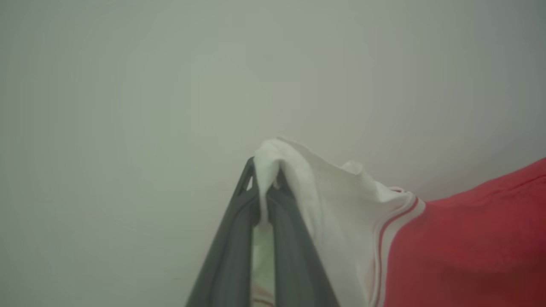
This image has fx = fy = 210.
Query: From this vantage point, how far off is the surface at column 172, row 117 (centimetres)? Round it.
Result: About 26 centimetres.
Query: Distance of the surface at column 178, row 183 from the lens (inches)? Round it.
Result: The camera is 11 inches from the surface at column 178, row 183.
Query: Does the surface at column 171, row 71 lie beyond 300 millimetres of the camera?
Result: No.
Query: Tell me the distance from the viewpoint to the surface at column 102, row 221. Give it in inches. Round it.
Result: Maybe 11 inches.
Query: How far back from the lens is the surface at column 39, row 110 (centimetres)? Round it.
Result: Its depth is about 25 centimetres.
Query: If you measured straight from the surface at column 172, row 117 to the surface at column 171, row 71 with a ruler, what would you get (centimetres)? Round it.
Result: 6 centimetres
